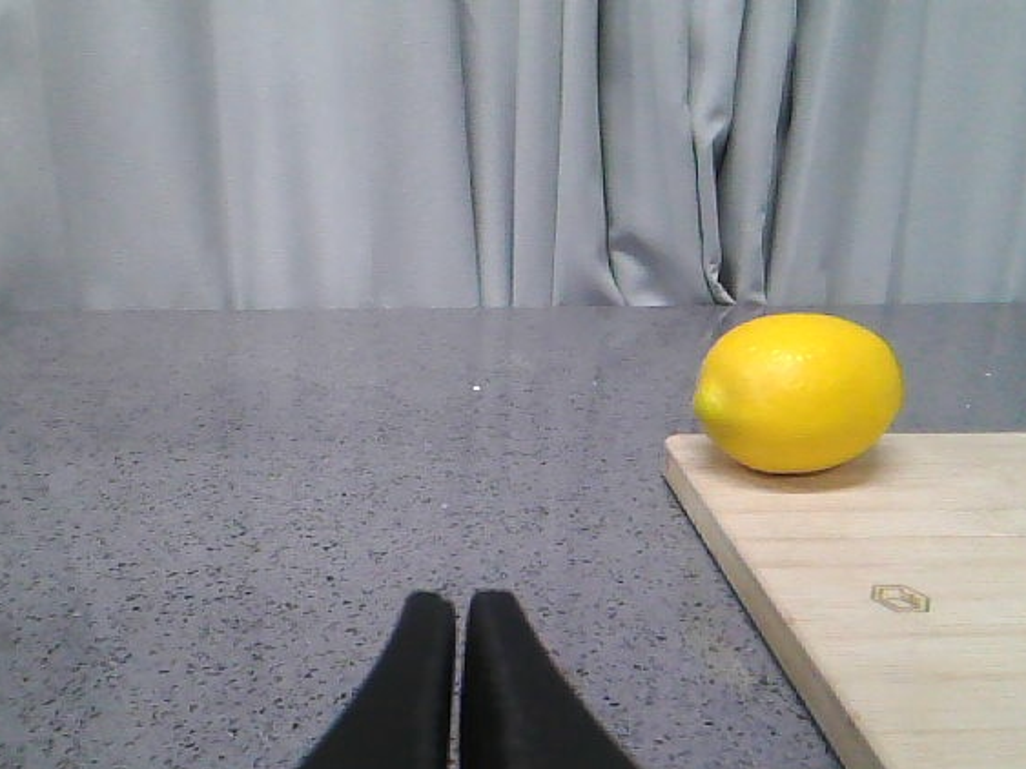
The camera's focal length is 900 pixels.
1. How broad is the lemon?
3.2in
